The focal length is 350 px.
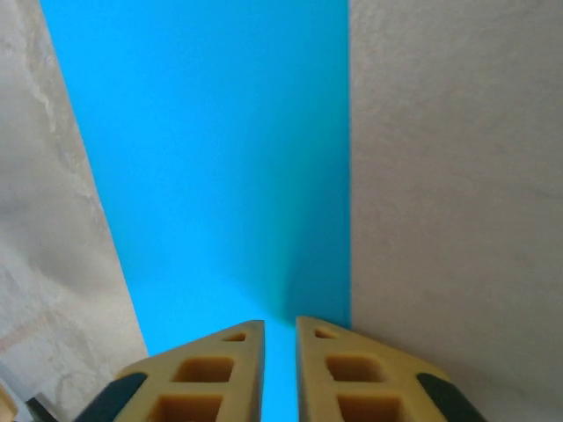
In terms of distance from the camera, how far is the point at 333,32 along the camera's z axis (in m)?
0.061

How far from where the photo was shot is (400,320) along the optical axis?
7.6cm

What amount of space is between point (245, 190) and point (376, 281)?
0.039 m

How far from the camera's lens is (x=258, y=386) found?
0.074 m

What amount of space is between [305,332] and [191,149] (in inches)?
2.22

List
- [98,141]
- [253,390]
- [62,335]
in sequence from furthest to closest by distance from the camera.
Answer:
[62,335] > [98,141] > [253,390]

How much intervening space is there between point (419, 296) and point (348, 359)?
2.0 centimetres

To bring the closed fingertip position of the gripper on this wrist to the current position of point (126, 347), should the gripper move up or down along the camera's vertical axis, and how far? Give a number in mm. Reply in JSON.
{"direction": "down", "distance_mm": 40}

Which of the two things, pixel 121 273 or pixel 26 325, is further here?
pixel 26 325

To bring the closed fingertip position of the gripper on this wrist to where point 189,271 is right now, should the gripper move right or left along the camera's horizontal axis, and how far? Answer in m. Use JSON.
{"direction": "left", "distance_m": 0.031}

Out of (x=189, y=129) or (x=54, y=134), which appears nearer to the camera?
(x=189, y=129)

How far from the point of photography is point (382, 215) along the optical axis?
7.0 cm

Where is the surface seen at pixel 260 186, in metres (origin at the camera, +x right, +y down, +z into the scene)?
(-0.005, -0.005, 0.085)

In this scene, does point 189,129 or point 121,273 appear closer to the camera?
point 189,129

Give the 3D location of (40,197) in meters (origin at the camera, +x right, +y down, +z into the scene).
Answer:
(-0.121, -0.006, 0.175)

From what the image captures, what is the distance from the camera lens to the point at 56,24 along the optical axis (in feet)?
0.363

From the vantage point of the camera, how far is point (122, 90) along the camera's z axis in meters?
0.103

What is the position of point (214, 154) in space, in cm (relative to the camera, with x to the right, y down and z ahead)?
(-1.7, -1.4, 9.0)

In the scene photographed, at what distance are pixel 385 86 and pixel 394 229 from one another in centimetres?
2.7

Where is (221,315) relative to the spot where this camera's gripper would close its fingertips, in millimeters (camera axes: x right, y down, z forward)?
(-20, 2, 23)

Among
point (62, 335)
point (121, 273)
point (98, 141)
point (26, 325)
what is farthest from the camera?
point (26, 325)

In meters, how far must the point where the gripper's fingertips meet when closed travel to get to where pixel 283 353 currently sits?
0.015

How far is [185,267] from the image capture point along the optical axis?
0.119 m

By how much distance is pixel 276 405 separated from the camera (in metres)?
0.118

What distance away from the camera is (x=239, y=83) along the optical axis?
0.077 m

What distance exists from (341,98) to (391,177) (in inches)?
0.70

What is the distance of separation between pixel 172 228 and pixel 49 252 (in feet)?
0.432
